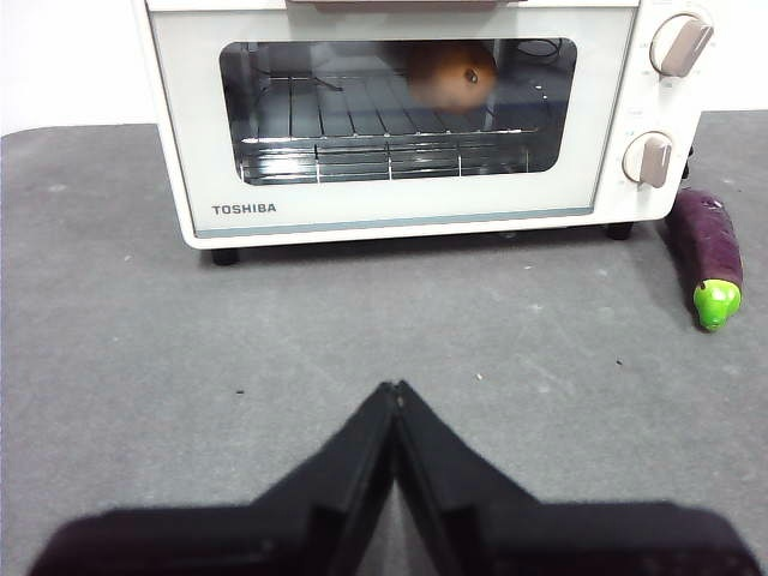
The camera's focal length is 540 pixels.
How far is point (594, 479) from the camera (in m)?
0.252
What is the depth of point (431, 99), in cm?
35.0
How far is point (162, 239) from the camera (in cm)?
44.5
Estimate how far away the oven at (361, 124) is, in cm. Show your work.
True size ≈ 35.4 cm
Edge pixels: (159, 124), (696, 124)
Size in the image = 696 − 159 = 537 px
Depth = focal length × true size / size in the image = 540 × 35.4 / 537 = 35.6 cm
